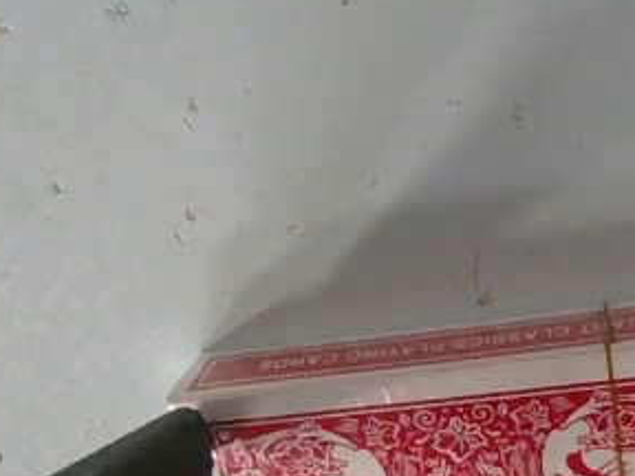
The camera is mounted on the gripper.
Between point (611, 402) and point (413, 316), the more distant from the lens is point (413, 316).
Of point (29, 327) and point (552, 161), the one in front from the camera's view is point (552, 161).
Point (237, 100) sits 0.155 m from the camera.
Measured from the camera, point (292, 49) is 0.150 m away.
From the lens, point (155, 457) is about 0.126 m away.
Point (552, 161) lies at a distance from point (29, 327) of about 0.095 m.
